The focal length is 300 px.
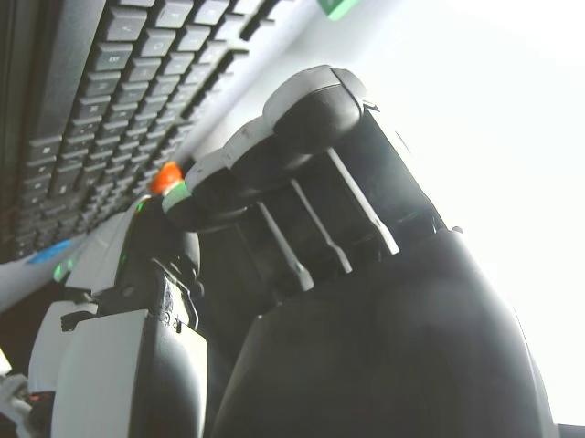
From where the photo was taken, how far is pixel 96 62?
0.474 ft

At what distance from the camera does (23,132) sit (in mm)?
163

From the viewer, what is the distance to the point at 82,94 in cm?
16.0

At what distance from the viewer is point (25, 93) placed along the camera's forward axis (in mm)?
141

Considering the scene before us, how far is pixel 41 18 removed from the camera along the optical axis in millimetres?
111
